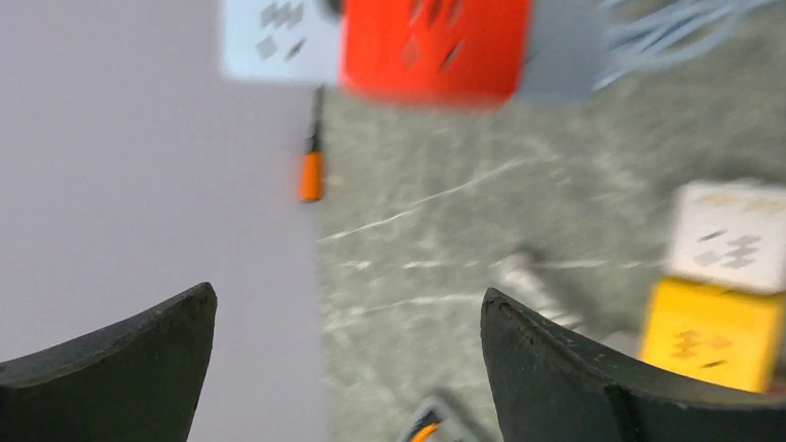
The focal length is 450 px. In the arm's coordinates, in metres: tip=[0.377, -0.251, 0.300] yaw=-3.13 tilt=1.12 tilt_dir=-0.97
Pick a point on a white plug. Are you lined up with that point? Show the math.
White plug: at (735, 243)
Spot straight below the gripper: (641, 259)
Error right in the picture: about 0.064 m
Error up in the picture: about 0.016 m
Picture right, in the arm's axes = (cos(yaw), sin(yaw)) = (cos(-3.13), sin(-3.13)) = (-1.000, -0.012)
Picture up, in the arm's axes = (-sin(yaw), cos(yaw)) = (0.012, -1.000)
Move = error right * picture right + error up * picture up = 0.064 * (-1.000, -0.012) + 0.016 * (0.012, -1.000) = (-0.064, -0.017) m
Goal = tip + move = (0.377, -0.251) + (-0.064, -0.017) = (0.313, -0.268) m
Distance to move = sqrt((-0.064)^2 + (-0.017)^2) = 0.066 m
Lined up (within 0.02 m)? 0.066 >= 0.02, so no
